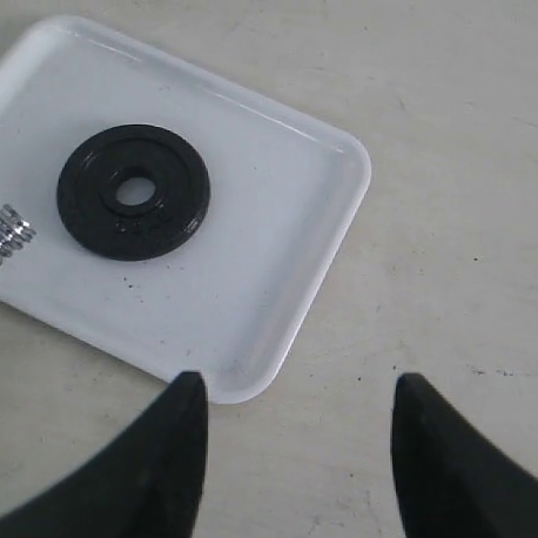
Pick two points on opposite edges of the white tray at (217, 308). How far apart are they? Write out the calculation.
Real span ~ 19.5 cm
Edges: (70, 332), (198, 68)
Span in pixels = sqrt((198 - 70)**2 + (332 - 68)**2) = 293 px
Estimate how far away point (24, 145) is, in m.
0.377
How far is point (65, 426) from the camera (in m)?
0.316
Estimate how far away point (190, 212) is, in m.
0.352
